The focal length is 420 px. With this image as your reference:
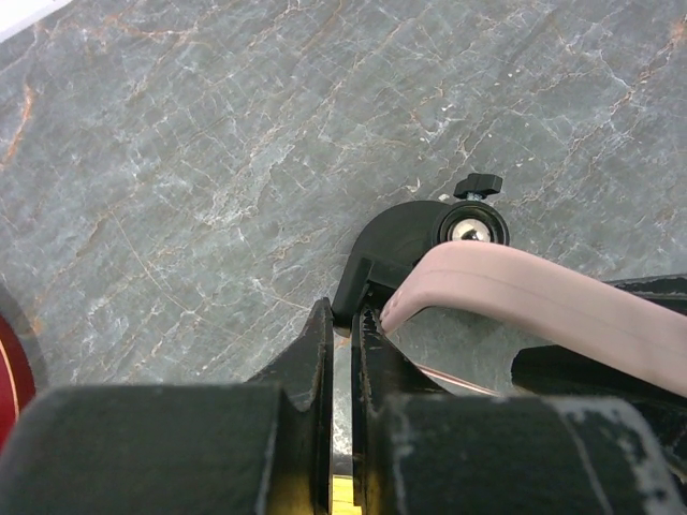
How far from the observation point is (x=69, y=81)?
1.250 ft

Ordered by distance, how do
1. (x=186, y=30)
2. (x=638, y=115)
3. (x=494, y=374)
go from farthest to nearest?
(x=186, y=30)
(x=638, y=115)
(x=494, y=374)

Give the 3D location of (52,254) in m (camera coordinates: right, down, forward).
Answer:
(-0.253, -0.003, 0.355)

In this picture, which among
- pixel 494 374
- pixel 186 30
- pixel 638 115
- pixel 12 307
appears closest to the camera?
pixel 494 374

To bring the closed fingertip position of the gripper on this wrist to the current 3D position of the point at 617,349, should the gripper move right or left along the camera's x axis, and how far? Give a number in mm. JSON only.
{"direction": "right", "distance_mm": 42}

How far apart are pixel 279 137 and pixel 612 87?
27.0cm

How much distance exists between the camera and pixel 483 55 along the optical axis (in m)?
0.35

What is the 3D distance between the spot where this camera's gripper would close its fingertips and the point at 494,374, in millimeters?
199

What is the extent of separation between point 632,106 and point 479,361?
233 millimetres

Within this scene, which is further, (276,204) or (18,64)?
(18,64)

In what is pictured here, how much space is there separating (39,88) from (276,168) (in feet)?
0.80

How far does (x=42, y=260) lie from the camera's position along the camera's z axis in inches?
13.96

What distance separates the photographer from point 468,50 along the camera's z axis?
0.35m

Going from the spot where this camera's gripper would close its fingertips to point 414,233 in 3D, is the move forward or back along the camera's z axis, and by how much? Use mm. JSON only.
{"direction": "forward", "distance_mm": 164}

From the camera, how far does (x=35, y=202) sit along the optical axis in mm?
364

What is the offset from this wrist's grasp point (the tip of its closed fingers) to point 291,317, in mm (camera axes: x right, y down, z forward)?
(-43, 26, 177)

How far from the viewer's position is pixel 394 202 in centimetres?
33.2

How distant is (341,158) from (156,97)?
178 mm

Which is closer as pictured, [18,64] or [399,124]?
[399,124]

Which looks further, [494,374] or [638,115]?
[638,115]

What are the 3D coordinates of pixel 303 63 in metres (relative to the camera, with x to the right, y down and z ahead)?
(-0.040, -0.168, 0.361)

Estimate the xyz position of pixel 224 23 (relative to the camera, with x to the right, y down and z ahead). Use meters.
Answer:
(-0.112, -0.212, 0.375)

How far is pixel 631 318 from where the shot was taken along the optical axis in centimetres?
6.3

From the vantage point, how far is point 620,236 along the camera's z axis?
1.021 ft

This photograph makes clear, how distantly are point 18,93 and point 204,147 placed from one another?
19.3 cm

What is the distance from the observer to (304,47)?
36.3cm

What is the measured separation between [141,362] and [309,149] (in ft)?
0.71
